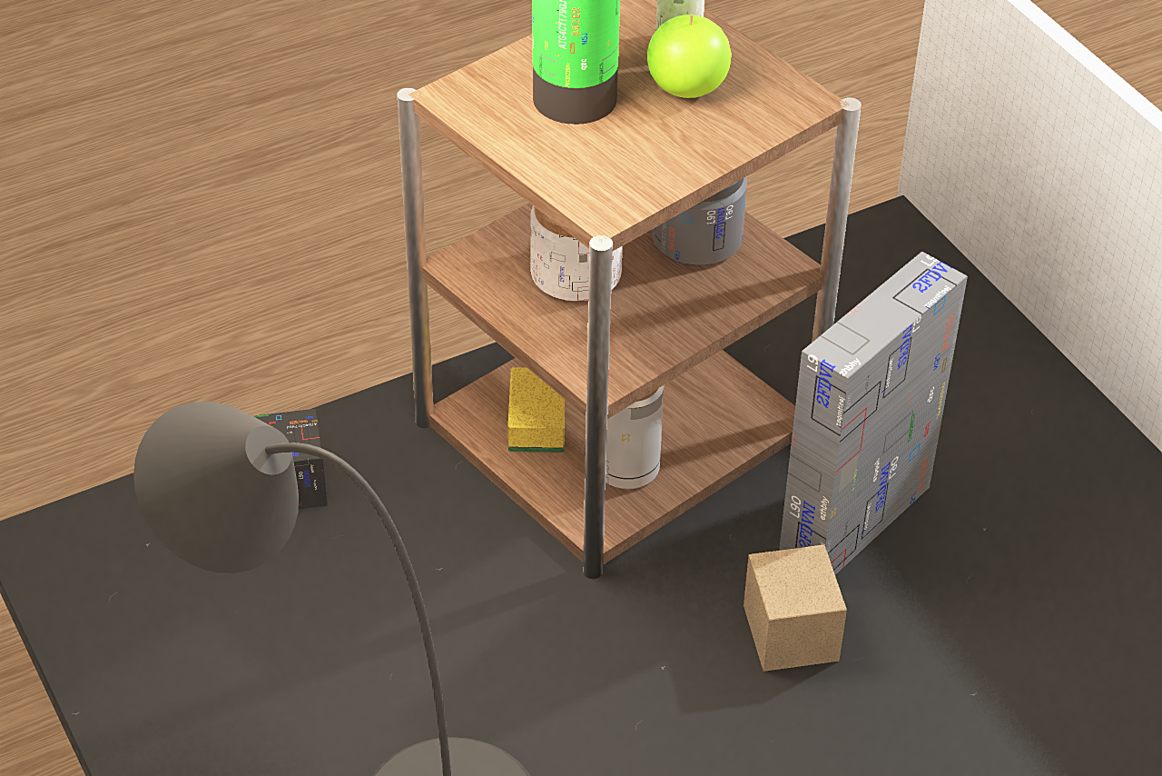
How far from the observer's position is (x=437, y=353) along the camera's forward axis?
349.4 cm

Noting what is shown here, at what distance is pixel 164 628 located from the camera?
2096 millimetres

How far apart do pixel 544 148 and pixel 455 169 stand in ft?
6.202

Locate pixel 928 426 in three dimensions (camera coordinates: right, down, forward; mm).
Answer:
(336, 37, 2149)

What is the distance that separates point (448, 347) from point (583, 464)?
1299 mm

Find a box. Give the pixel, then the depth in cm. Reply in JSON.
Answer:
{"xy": [871, 411], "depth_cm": 201.9}

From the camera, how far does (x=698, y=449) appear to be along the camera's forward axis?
2.248 m

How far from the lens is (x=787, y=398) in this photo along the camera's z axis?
232.6 centimetres

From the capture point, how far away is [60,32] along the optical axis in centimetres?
409.1

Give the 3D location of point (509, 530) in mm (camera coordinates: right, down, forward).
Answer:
(-70, 140, 2189)

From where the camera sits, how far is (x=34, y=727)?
2.971 metres

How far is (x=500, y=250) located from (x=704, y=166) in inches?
11.67

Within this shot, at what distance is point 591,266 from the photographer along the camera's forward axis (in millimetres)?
1869

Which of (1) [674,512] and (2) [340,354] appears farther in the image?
(2) [340,354]

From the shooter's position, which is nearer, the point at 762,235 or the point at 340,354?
the point at 762,235

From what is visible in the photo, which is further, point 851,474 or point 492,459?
point 492,459

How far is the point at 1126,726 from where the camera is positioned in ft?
6.655

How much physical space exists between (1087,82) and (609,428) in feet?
1.902
